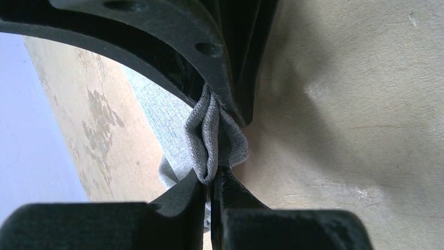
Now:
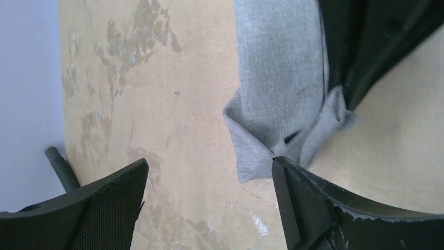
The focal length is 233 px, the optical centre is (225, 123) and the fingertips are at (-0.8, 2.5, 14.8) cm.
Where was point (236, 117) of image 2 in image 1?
[169, 173]
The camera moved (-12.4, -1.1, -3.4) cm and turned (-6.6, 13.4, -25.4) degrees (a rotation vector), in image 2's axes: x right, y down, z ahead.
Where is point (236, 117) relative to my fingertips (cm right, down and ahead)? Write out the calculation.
Match in image 1: (169, 173)
Lens distortion: small
Corrected for the turn = (169, 173) rotated by (6.6, -13.4, 25.4) degrees = (97, 106)
Shift in x = 97 − 236 = -139 px
Pixels from centre = 97 − 225 = -128 px
Depth = (focal length × move right − pixels from centre × move ahead) ÷ shift = (233 × (-12.4) − (-128) × (-3.4)) ÷ (-139) = (-2889.2 − 435.2) ÷ (-139) = -3324.4 ÷ (-139) = 23.9 cm
Right of the camera = (x − centre x) × depth ÷ focal length = (236 − 225) × 23.9 ÷ 233 = 1.1 cm
Down from the camera = (y − centre y) × depth ÷ focal length = (117 − 123) × 23.9 ÷ 233 = -0.6 cm
Offset = (right, down, depth) − fingertips = (1.1, -0.6, 23.9) − (-0.8, 2.5, 14.8) = (1.9, -3.1, 9.1) cm
If I closed now, would that point be between the fingertips? no
